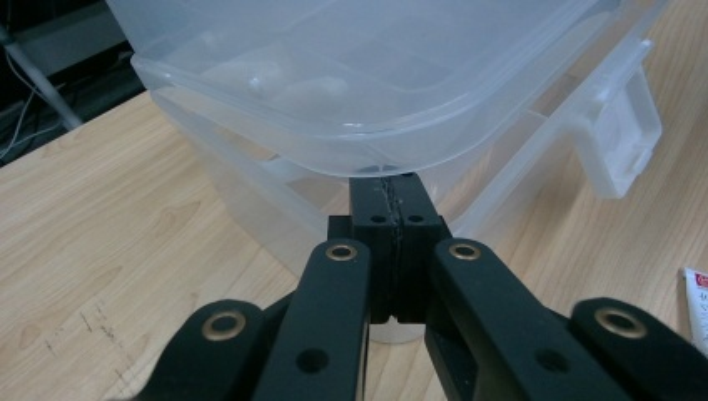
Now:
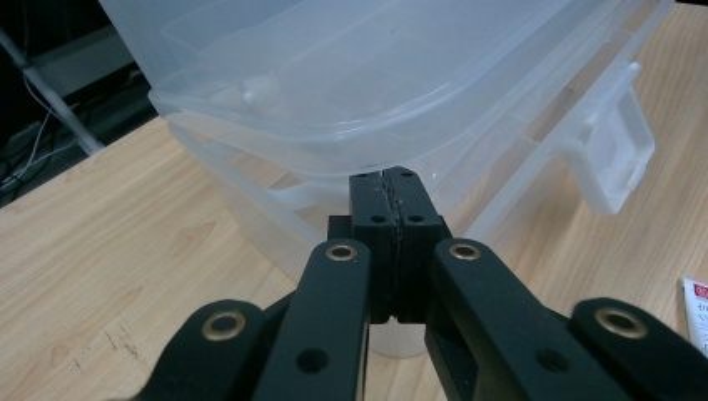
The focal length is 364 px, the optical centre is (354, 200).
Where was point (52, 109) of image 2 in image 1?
[36, 88]
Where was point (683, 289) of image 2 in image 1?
[685, 279]
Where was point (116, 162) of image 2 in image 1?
[97, 138]
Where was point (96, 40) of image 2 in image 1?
[84, 18]
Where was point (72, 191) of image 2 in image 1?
[50, 166]
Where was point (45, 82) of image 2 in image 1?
[29, 60]
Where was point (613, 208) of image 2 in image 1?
[618, 191]
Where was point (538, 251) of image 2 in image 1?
[537, 237]
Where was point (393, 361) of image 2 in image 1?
[384, 348]
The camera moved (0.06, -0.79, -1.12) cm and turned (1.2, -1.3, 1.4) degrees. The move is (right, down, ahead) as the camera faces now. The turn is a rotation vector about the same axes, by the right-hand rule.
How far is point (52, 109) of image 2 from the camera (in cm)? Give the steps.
Same point in image 1: (36, 88)
Lens distortion: small
With the camera's turn undone = (36, 88) rotated by (-1.2, 1.3, -1.4) degrees = (50, 106)
Parallax in y = 106 - 109 = -3 px, too small to triangulate
Depth by eye ≈ 128.7 cm
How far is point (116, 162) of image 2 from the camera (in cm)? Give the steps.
Same point in image 1: (97, 138)
Lens distortion: small
With the camera's turn undone = (97, 138) rotated by (-1.2, 1.3, -1.4) degrees = (109, 153)
Parallax in y = 153 - 162 = -9 px, too small to triangulate
Depth by eye ≈ 35.2 cm
